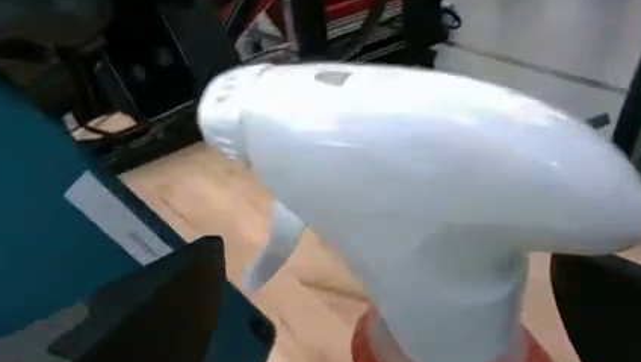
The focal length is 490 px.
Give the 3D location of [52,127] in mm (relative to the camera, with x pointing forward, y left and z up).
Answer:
(164, 88, 18)

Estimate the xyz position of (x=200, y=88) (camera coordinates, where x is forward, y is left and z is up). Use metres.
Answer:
(0.205, 0.050, 0.038)

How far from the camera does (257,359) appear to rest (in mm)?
204

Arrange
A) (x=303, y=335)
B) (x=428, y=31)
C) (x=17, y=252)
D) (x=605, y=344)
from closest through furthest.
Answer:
(x=605, y=344), (x=17, y=252), (x=303, y=335), (x=428, y=31)

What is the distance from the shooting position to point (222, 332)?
192 mm

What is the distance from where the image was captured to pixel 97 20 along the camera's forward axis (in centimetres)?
16.3

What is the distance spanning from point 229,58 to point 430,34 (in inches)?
27.13

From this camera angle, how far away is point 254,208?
0.540 meters

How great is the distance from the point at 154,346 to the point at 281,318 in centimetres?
33.9

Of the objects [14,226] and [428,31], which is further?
[428,31]

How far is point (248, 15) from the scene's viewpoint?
619mm

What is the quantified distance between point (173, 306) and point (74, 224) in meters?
0.098

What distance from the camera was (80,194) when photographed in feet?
0.550

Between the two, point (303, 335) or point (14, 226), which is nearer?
point (14, 226)

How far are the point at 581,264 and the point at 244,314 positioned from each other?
5.53 inches

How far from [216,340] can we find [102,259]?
5.3 cm

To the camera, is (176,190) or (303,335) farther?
(176,190)

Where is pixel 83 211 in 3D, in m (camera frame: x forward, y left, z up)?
(0.167, 0.079, -0.010)

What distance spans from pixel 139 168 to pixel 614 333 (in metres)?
0.634

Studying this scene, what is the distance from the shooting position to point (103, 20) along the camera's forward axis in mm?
164

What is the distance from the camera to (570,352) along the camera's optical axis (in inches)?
13.48

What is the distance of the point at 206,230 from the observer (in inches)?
20.35

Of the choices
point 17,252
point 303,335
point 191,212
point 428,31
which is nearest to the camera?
point 17,252
